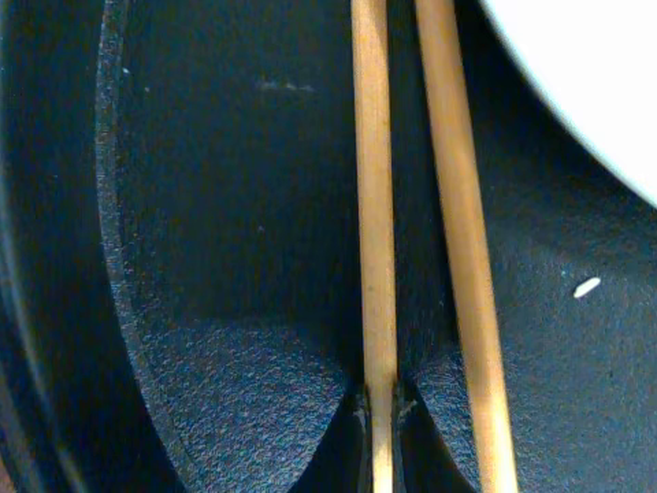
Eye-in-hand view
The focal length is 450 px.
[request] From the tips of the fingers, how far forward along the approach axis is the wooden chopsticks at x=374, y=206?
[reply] ~2.3 cm
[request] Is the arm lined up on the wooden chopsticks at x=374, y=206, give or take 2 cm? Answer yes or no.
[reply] No
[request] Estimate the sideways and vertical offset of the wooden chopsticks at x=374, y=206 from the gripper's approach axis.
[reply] Left by 0.2 cm, then up by 3.7 cm
